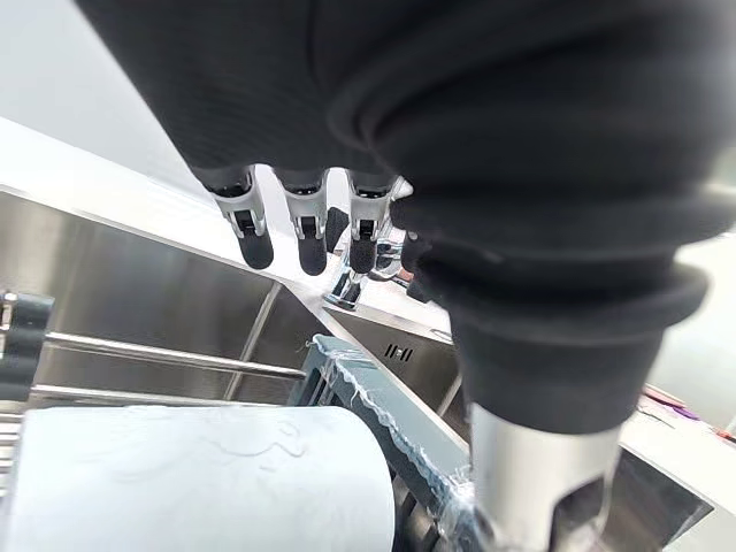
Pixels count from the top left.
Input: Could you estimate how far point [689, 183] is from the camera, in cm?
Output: 4.6
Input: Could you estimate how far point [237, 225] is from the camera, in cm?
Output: 16.1
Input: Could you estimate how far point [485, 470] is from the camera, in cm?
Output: 9.0
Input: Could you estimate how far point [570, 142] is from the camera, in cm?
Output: 4.4
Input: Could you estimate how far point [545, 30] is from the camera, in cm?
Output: 3.8
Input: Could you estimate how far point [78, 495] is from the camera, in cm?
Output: 10.0
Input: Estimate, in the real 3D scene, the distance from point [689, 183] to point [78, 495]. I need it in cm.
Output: 15.9
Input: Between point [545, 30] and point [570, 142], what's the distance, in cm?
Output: 1.3
